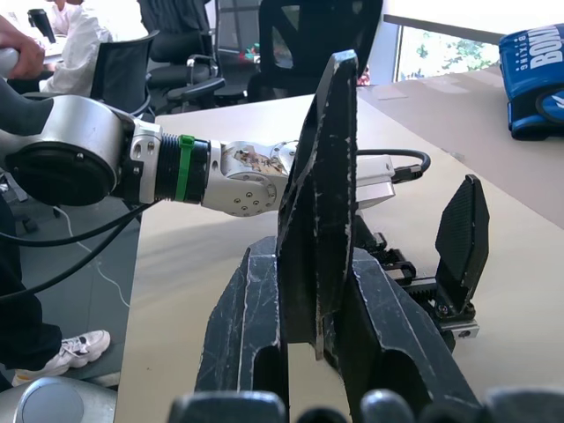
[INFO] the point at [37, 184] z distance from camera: 0.238 m.
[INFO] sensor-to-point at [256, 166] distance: 0.286 m.
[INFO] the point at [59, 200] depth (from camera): 0.250 m.
